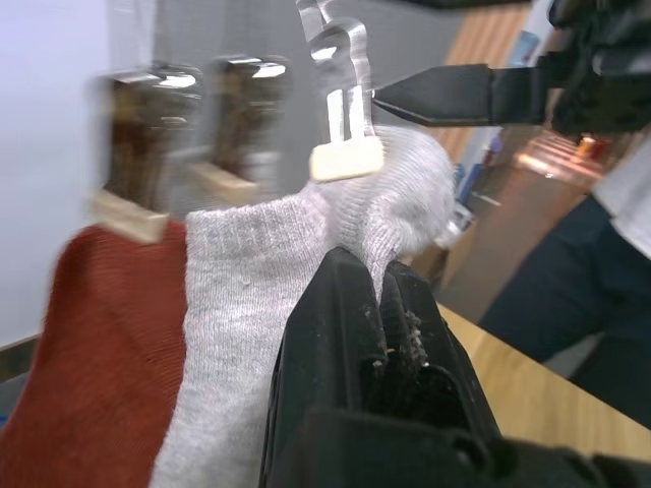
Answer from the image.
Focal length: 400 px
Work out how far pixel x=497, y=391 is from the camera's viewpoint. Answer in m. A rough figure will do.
Maybe 0.35 m.
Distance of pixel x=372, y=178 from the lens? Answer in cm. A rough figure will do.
Looks like 10 cm.
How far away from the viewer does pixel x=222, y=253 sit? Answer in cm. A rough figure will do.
10 cm, roughly.
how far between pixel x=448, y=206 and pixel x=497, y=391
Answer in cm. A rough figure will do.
Best guess: 31 cm.
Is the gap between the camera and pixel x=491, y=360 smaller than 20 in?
yes
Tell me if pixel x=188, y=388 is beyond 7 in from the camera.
no
